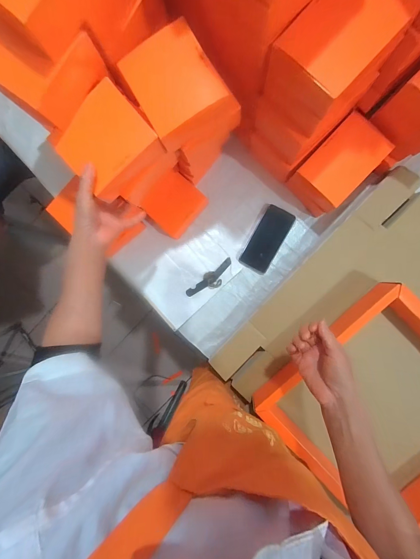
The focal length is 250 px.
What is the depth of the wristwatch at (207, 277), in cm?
63.4
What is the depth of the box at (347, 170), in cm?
55.2
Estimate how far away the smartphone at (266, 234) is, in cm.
61.7
